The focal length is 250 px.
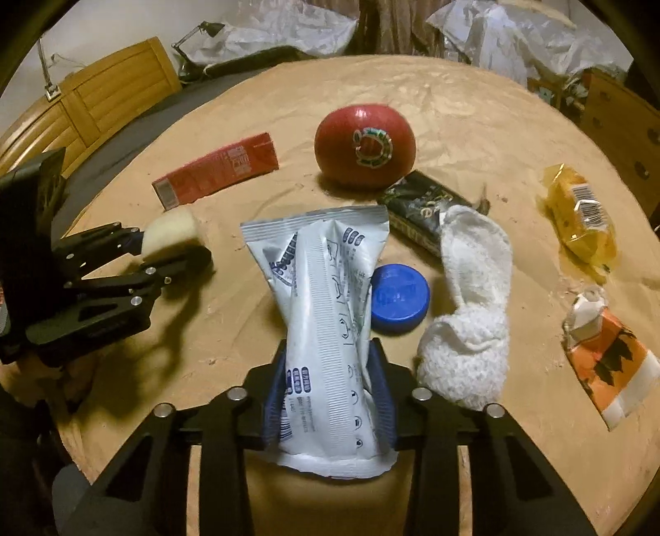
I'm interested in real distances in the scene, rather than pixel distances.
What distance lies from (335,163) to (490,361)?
5.91 inches

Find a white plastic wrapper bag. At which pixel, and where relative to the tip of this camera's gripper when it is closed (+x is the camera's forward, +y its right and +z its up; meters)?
[326,305], offset (-0.043, -0.002, 0.027)

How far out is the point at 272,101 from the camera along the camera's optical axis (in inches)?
16.25

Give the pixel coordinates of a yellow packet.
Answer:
(578,219)

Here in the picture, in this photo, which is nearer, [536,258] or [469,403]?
[469,403]

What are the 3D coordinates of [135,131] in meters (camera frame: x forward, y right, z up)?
(0.647, -0.763, 0.584)

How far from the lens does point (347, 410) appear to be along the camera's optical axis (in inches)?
2.96

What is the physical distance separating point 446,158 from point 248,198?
19.2cm

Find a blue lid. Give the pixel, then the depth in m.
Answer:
(400, 303), 0.121 m

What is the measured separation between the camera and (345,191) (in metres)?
0.185

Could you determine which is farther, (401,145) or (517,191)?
(517,191)

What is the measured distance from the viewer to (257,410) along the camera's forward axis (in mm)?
67

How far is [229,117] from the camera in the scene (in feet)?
1.288

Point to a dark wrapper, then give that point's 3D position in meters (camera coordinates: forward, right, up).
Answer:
(425, 206), at (0.139, 0.057, 0.043)

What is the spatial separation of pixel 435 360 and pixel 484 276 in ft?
0.138

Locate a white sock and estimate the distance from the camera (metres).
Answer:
(470, 305), 0.093 metres

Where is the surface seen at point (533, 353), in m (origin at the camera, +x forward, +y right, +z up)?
(0.101, 0.113, -0.041)

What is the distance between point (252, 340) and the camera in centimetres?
13.4

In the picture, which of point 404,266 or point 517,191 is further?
point 517,191

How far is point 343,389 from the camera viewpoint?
0.253 feet

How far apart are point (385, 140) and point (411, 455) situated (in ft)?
0.577

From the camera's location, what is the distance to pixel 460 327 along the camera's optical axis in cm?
8.4

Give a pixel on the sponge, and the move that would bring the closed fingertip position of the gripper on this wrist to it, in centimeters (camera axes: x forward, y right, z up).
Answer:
[171, 235], offset (0.4, -9.8, 6.3)
